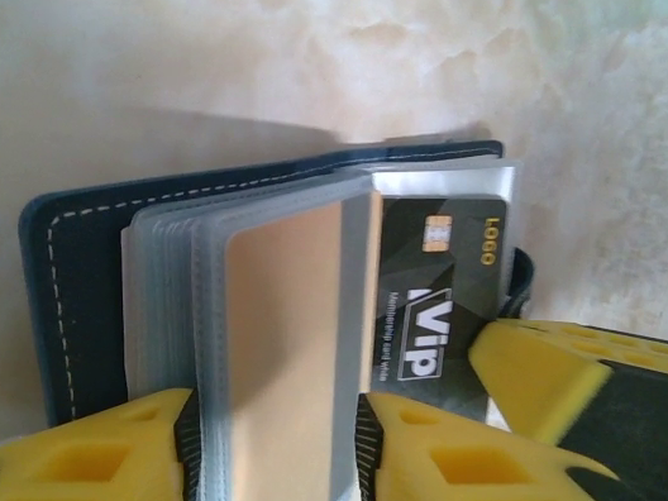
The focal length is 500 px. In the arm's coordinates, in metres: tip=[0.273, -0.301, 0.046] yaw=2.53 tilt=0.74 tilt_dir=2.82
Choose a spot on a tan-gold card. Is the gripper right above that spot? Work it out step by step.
Tan-gold card: at (285, 344)
Going straight down, the gripper lands at: (258, 399)
Gap right in the image ≈ 0.009 m
Gap up in the image ≈ 0.009 m
Image right, in the arm's axes = (cos(yaw), sin(yaw)) = (cos(2.53), sin(2.53)) = (-0.819, 0.574)
Image up, in the arm's axes = (-sin(yaw), cos(yaw)) = (-0.574, -0.819)
Move = gap right * image right + gap up * image up = 0.009 * (-0.819, 0.574) + 0.009 * (-0.574, -0.819) = (-0.013, -0.002) m
Goal = tip + move = (0.273, -0.301) + (-0.013, -0.002) = (0.260, -0.303) m
Distance to move = sqrt((-0.013)^2 + (-0.002)^2) = 0.013 m
Lined up (within 0.02 m)? 0.013 < 0.02, so yes
